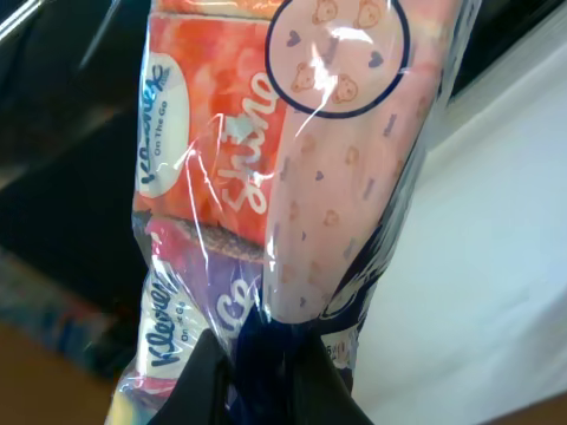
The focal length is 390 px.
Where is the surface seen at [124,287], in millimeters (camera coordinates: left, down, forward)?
(229, 108, 541)

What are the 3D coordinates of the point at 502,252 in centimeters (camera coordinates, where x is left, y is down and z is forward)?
(-23.2, 4.2, 41.6)

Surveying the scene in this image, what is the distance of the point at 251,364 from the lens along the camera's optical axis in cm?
7.4

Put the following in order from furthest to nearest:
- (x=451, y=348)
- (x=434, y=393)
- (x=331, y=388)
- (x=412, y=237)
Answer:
(x=434, y=393) > (x=451, y=348) > (x=412, y=237) > (x=331, y=388)

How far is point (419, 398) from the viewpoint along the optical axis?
21.68 inches

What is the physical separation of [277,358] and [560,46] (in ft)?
1.237

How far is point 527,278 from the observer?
16.90 inches

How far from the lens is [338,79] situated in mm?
74

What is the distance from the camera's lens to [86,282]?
54.1 cm

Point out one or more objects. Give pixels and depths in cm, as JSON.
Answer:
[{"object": "tissue pack", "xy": [240, 177], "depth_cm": 8.0}]

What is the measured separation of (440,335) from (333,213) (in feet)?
1.566

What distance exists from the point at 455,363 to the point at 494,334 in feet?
0.216

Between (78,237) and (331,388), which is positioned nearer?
(331,388)

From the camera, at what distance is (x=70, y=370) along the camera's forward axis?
563 mm

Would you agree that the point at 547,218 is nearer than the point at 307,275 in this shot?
No

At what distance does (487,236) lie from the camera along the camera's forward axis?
0.409 m

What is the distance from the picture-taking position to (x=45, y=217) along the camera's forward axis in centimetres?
48.9

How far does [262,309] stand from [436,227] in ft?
1.225
